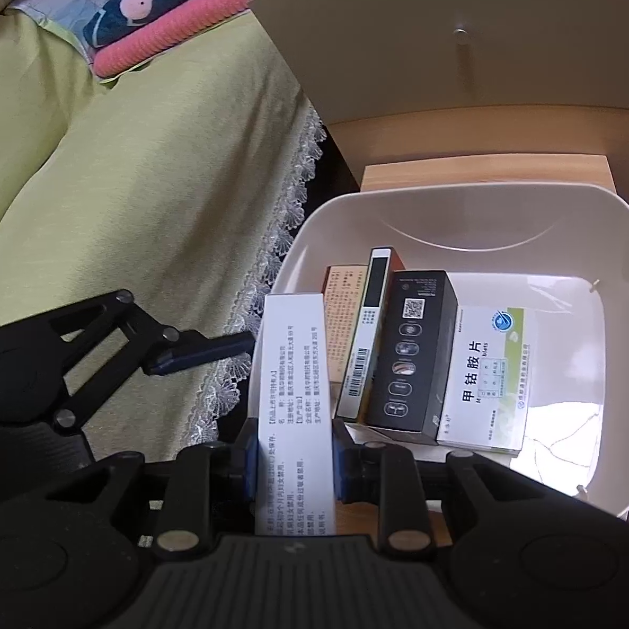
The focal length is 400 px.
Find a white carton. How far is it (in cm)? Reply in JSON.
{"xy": [294, 502], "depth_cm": 11.0}
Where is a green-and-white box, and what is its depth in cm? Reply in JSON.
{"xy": [486, 402], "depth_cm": 27.8}
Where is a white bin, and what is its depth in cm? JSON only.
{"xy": [565, 251], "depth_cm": 27.2}
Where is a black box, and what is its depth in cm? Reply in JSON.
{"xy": [418, 330], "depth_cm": 27.6}
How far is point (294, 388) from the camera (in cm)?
13.3
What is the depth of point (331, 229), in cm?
33.6
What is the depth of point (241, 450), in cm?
10.6
